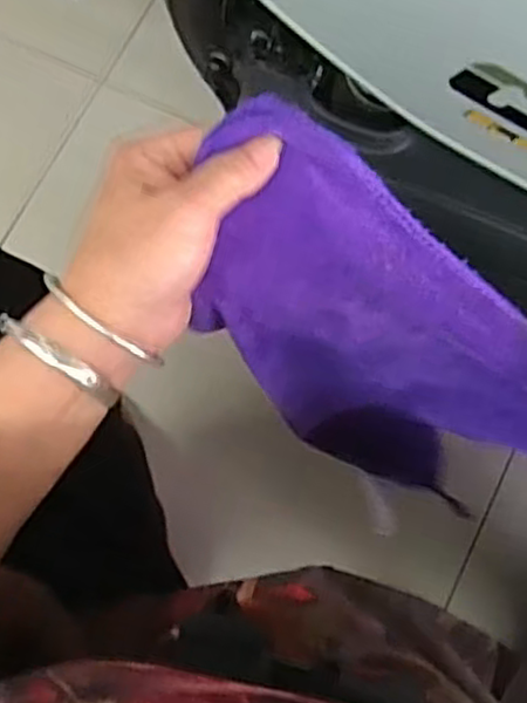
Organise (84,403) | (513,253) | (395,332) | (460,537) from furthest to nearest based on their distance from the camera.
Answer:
(460,537) → (513,253) → (395,332) → (84,403)

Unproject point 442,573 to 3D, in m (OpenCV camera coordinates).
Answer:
(0.178, 0.222, 0.781)

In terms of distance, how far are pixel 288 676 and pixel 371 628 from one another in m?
0.05

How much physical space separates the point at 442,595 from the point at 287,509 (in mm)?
179

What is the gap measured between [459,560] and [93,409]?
0.53 meters

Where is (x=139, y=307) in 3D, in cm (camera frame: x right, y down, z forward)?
(-5.1, -1.8, 34.6)

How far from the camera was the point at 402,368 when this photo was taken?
1.584ft

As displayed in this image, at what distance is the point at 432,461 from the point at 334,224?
340 millimetres

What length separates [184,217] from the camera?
0.34 m

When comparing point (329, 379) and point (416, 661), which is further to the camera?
point (329, 379)

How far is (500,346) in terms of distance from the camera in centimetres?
41.8

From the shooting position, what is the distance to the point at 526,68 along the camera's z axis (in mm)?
587

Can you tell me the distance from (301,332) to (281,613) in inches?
6.55

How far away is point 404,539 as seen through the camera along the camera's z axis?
79.1cm

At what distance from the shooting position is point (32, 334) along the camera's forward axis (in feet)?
1.17

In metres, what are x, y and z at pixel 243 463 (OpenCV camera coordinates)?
(-0.021, 0.117, 0.839)

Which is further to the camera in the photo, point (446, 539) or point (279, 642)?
point (446, 539)

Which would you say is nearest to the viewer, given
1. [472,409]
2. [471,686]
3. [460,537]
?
[471,686]

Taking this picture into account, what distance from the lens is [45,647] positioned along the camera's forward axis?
30.0 cm

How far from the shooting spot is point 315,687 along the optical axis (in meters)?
0.30

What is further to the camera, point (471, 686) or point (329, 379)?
point (329, 379)

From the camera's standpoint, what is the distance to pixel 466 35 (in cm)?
58.9

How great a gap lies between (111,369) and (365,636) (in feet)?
0.53
